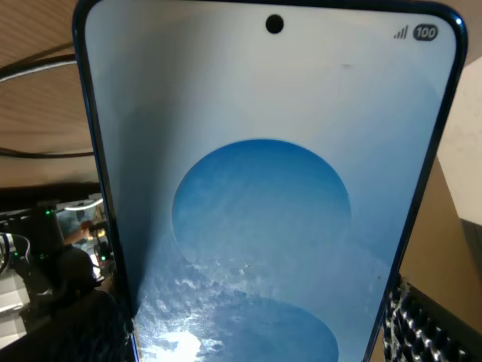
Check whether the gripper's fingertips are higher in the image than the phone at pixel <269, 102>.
no
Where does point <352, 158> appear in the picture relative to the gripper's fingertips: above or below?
above
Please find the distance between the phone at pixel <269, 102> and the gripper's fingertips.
roughly 5.7 centimeters
